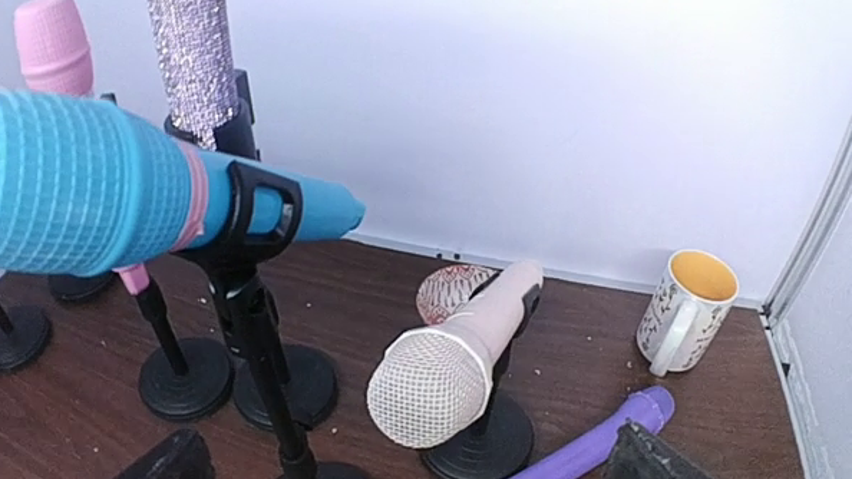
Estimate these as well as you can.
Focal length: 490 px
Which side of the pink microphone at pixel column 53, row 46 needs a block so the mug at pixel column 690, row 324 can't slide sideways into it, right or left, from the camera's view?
right
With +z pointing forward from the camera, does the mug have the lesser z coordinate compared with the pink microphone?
no
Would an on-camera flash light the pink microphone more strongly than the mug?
yes
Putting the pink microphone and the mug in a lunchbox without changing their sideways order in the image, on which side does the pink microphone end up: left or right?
left
